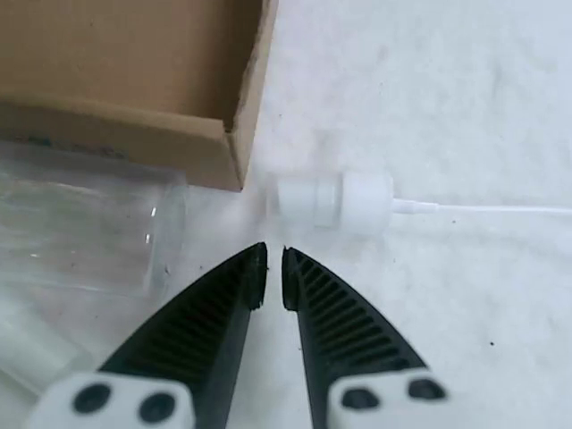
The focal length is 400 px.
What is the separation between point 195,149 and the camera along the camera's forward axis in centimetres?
12.2

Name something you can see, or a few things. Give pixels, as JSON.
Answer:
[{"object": "clear bottle", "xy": [81, 223]}]

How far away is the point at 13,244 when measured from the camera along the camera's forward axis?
0.480ft

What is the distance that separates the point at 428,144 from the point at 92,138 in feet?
0.411

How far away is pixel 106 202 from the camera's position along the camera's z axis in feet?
0.497

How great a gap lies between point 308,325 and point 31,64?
157mm

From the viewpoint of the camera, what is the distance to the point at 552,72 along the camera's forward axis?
0.179 meters

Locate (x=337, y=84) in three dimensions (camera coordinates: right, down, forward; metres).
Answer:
(0.018, -0.056, 0.173)

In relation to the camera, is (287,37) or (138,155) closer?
(138,155)

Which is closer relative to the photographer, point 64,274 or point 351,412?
point 351,412

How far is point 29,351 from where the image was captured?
141 mm

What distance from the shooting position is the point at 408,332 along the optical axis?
0.150m

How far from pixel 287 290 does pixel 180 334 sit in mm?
41

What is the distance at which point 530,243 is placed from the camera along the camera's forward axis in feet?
0.524

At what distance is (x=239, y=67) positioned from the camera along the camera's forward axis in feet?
0.550

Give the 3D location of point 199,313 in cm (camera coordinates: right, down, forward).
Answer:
(-2.5, 2.6, 10.5)

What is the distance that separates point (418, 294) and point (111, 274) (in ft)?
0.378

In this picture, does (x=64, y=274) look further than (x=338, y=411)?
Yes
